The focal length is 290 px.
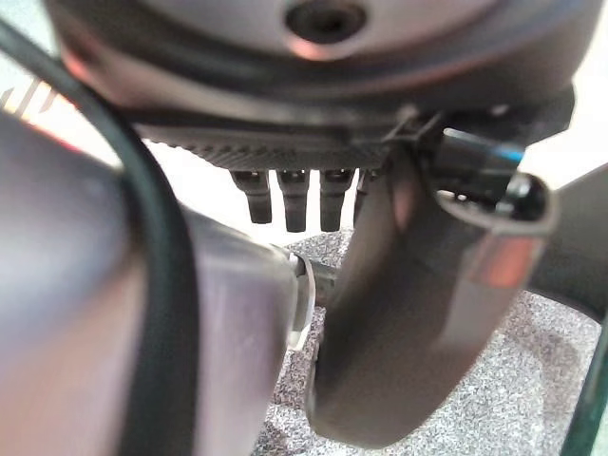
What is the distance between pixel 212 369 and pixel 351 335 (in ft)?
0.12

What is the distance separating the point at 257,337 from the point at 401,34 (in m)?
0.09

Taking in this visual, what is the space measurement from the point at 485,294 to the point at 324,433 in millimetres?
79

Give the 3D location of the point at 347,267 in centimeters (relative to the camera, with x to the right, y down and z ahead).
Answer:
(0.8, 0.7, 8.0)

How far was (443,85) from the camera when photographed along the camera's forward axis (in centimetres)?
4.9

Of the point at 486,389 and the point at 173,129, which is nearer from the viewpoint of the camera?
the point at 173,129

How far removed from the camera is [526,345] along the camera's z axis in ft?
1.62

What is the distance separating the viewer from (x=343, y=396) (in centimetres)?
9.1

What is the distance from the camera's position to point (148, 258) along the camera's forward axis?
6.4cm

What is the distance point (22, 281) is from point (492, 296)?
0.09 metres

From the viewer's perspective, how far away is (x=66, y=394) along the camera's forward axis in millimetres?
45

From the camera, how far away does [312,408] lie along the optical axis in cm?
10.2

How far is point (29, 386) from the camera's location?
4.3 cm

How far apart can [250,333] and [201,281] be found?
30 mm

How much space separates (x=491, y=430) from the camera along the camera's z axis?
0.47 metres

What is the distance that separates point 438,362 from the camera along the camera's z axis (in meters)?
0.07

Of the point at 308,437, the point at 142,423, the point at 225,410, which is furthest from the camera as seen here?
the point at 308,437

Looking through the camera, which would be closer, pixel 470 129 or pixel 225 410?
pixel 470 129

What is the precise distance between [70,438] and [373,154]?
0.08 m

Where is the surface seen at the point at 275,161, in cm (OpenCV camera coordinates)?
(-1.2, -2.2, 8.0)

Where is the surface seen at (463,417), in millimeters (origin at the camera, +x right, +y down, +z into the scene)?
(235, 285, 470)

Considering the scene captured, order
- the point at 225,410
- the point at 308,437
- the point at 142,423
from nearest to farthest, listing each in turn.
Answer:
1. the point at 142,423
2. the point at 225,410
3. the point at 308,437
